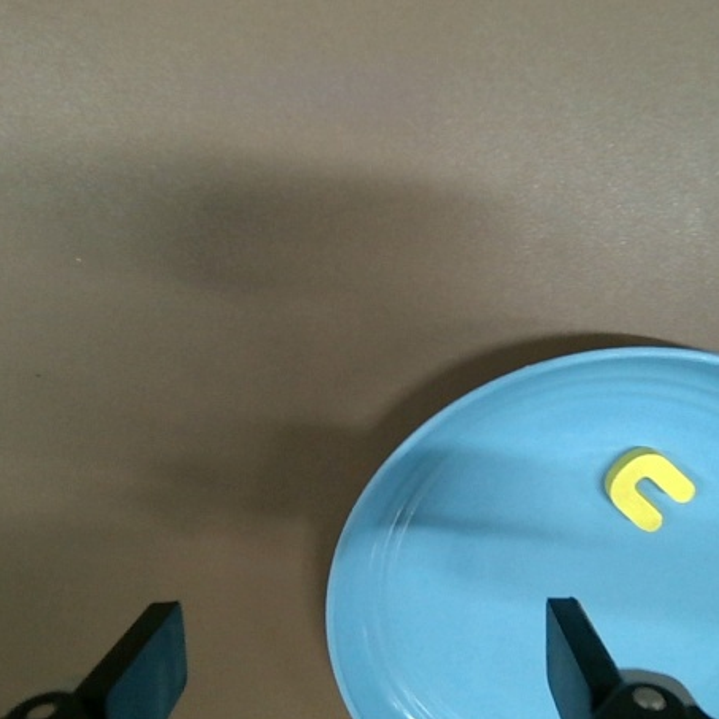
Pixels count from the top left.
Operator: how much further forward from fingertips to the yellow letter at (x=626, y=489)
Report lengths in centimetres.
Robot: It's 4.1 centimetres.
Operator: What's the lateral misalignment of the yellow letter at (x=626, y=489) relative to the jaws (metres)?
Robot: That's 0.084 metres to the right.
